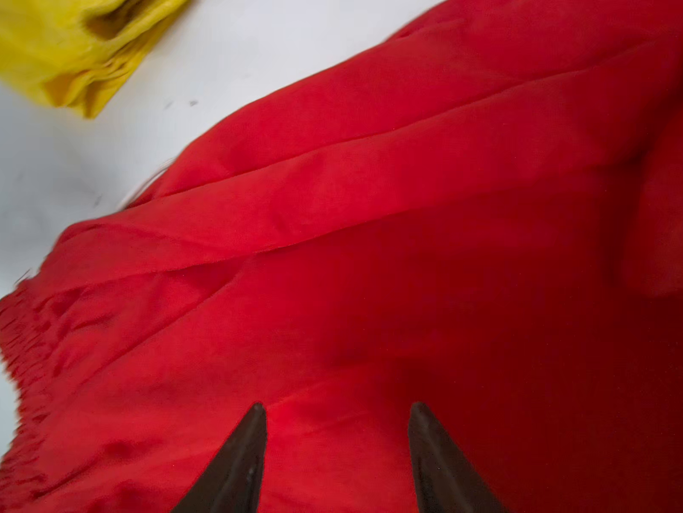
Is the yellow shorts @ (63, 48) nearer the camera than the red shorts @ (418, 267), or is it the reverse?
[a] the yellow shorts [b] the red shorts
=> [b] the red shorts
Is the spot at pixel (325, 371) nearer the camera than the spot at pixel (17, 188), or is it the reverse?
[a] the spot at pixel (325, 371) [b] the spot at pixel (17, 188)
=> [a] the spot at pixel (325, 371)
Is the spot at pixel (34, 490) nearer the camera than the spot at pixel (118, 37), or is it the reverse?
[a] the spot at pixel (118, 37) [b] the spot at pixel (34, 490)
=> [b] the spot at pixel (34, 490)
Is the spot at pixel (65, 275) nearer the camera than the spot at pixel (368, 471), or is it the reverse?
[a] the spot at pixel (368, 471) [b] the spot at pixel (65, 275)
=> [a] the spot at pixel (368, 471)
How far from the camera would you say the spot at pixel (138, 275) is?
[a] 29 mm [b] 94 mm [c] 172 mm [d] 52 mm
=> [c] 172 mm
Next, the distance between the red shorts @ (418, 267) and the yellow shorts @ (63, 48).
[a] 678 mm [b] 337 mm
=> [b] 337 mm
